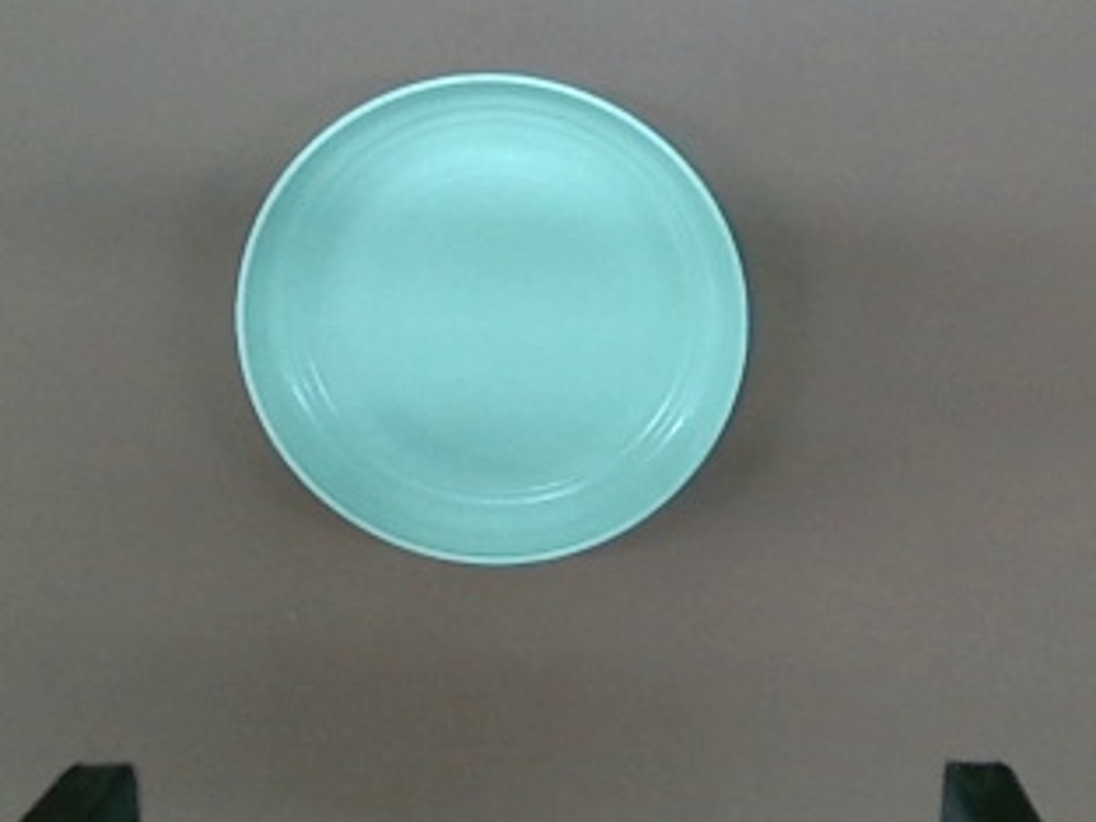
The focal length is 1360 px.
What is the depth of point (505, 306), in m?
0.545
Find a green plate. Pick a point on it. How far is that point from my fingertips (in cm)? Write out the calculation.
Where the fingertips would meet: at (545, 793), depth ≈ 16.4 cm
Green plate: at (491, 281), depth ≈ 54.3 cm
Ahead = object depth - fingertip depth = 54.3 - 16.4 = 37.9 cm
Right of the fingertips ≈ -4.5 cm
Down from the fingertips ≈ -6.2 cm
Straight-line distance = √(ahead² + right² + down²) = √(37.9² + (-4.5)² + (-6.2)²) = 38.7 cm
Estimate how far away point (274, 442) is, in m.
0.530
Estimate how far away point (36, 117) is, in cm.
52.4
